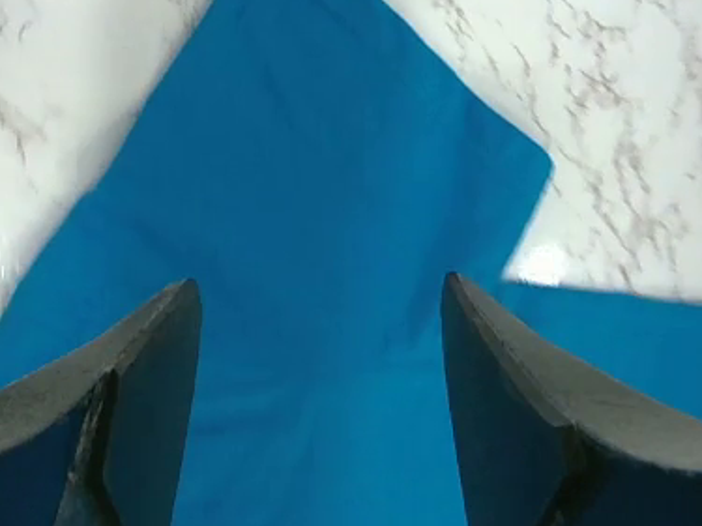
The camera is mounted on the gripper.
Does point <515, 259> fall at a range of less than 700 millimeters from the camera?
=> yep
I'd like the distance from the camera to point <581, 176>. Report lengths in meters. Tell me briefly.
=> Point <581, 176> has a depth from the camera of 0.338 meters.
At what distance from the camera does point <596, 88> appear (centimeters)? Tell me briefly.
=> Point <596, 88> appears at a camera distance of 33.3 centimeters.
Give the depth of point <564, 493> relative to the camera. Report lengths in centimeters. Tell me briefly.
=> The distance from the camera to point <564, 493> is 7.7 centimeters.
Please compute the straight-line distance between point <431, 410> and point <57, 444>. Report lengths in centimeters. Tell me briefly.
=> Point <431, 410> and point <57, 444> sit about 26.6 centimeters from each other.
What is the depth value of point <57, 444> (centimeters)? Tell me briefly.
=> Point <57, 444> sits 7.4 centimeters from the camera.
